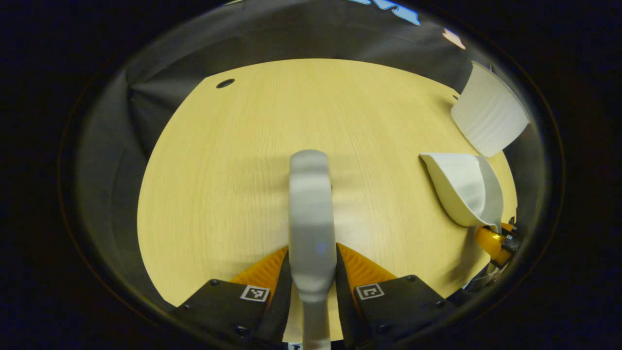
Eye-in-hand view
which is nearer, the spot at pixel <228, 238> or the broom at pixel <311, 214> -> broom at pixel <311, 214>
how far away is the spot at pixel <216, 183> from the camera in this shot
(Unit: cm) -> 19.0
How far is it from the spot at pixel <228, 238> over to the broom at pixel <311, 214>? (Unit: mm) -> 121
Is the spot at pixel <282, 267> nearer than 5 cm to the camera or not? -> No
